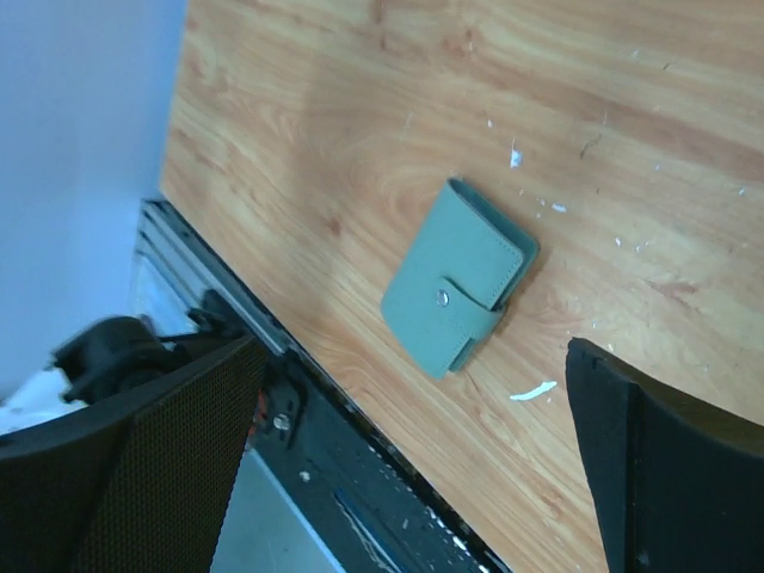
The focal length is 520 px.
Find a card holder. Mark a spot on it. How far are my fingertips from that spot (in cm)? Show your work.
Where the fingertips would meet: at (414, 351), depth ≈ 14.9 cm
Card holder: at (472, 253), depth ≈ 29.6 cm
Ahead = object depth - fingertip depth = 29.6 - 14.9 = 14.7 cm
Right of the fingertips ≈ 2.7 cm
Down from the fingertips ≈ -3.7 cm
Total distance = √(ahead² + right² + down²) = √(14.7² + 2.7² + (-3.7)²) = 15.4 cm
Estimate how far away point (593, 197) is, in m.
0.27
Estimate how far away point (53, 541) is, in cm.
6.8
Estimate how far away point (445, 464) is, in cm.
34.8
